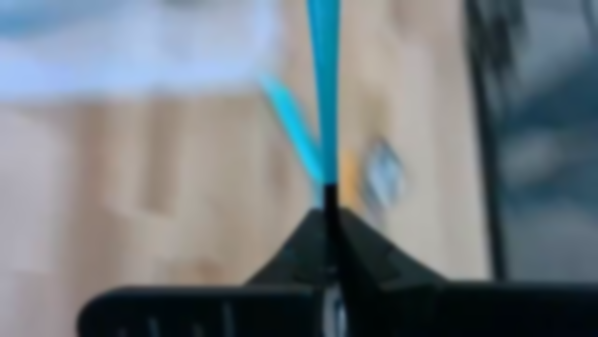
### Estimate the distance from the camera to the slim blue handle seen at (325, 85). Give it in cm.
9.2 cm

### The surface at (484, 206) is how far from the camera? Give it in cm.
31.8 cm

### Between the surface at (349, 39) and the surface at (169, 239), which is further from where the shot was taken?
the surface at (349, 39)

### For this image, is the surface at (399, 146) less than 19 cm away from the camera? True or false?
false

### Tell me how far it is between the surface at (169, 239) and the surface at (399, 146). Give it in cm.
23.5 cm

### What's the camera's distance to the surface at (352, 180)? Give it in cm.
29.4 cm

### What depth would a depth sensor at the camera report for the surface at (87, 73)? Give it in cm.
26.9 cm

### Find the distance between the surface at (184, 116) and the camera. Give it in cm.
27.7 cm

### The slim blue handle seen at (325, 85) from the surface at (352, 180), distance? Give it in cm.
21.0 cm

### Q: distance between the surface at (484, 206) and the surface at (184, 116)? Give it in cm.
31.6 cm

